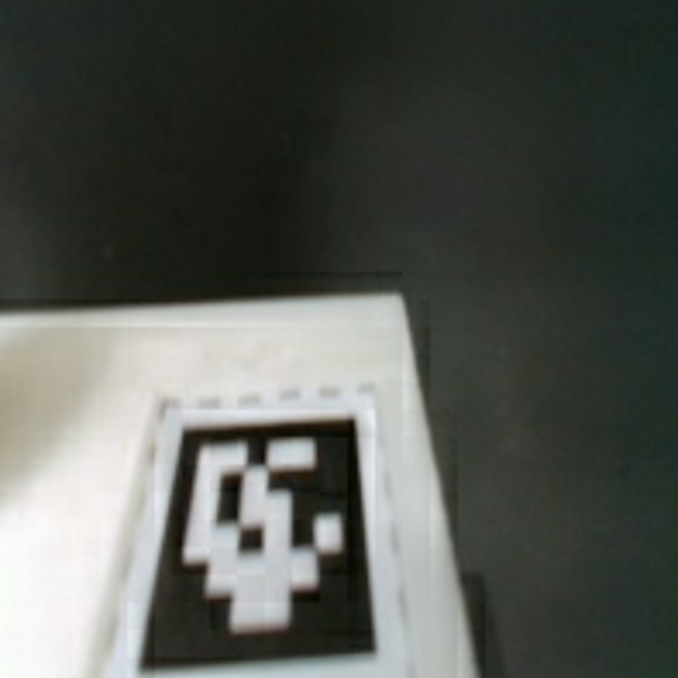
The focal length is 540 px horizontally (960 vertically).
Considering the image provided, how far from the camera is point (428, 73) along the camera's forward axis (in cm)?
12.2

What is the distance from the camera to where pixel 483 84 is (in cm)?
12.3

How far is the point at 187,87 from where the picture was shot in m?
0.120

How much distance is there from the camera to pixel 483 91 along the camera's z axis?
0.124 m

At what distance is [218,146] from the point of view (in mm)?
123

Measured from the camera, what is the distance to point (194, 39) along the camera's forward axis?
11.7 cm

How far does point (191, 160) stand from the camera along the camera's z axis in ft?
0.407
